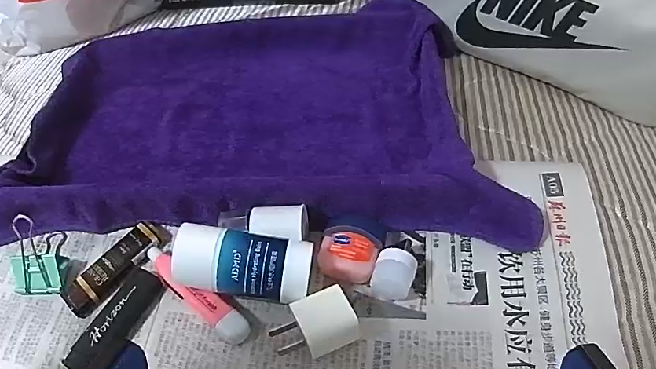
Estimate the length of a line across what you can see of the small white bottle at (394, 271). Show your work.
Real size ≈ 3.2 cm
Edge pixels: (385, 301), (402, 248)
Size in the image = sqrt((402 - 385)^2 + (301 - 248)^2) = 56 px
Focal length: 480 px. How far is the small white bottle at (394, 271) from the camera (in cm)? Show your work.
Distance = focal length * real size / size in the image = 480 * 3.2 / 56 = 27.4 cm
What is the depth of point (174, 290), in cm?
27.2
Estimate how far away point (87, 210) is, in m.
0.293
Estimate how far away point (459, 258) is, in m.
0.287
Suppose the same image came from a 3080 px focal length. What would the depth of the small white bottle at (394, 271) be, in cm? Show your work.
Distance = focal length * real size / size in the image = 3080 * 3.2 / 56 = 176.0 cm
